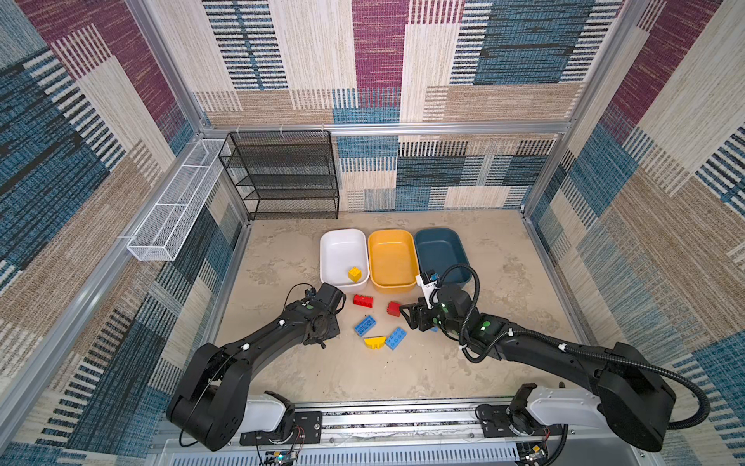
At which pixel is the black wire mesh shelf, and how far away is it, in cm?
(277, 174), 112.2 cm
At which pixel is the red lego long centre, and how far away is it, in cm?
(358, 299), 96.2 cm
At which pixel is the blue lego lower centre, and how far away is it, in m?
(397, 336), 0.887 m
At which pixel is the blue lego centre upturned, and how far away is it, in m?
(366, 324), 0.908 m
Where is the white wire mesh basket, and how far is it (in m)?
(205, 163), 0.912 m
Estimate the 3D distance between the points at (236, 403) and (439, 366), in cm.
58.7
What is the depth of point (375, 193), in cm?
119.7
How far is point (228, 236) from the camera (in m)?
1.14
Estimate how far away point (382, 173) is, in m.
1.13
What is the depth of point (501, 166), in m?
1.11
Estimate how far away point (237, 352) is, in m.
0.47
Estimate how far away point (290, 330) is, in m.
0.56
